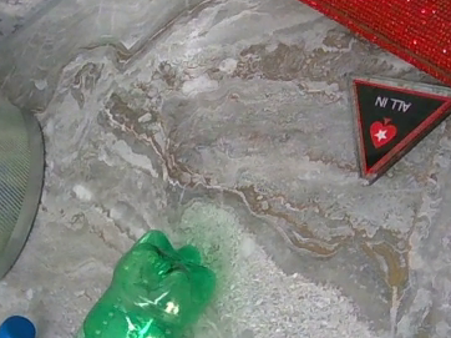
In pixel coordinates where y counts downward from the top row, which of the black-and-red triangular card at column 396, row 111 or the green bottle at column 158, row 293 has the larger y value?
the green bottle
If this photo were flipped left to right, would the black-and-red triangular card at column 396, row 111 appear to the right or left of the green bottle at column 158, row 293?
left
Turn the picture upside down. Is the black-and-red triangular card at column 396, row 111 now to the right or left of the green bottle at column 158, row 293?
left
Zoomed in at the bottom of this image and scrolling up, which of the black-and-red triangular card at column 396, row 111 or the green bottle at column 158, row 293 comes into view first?
the green bottle
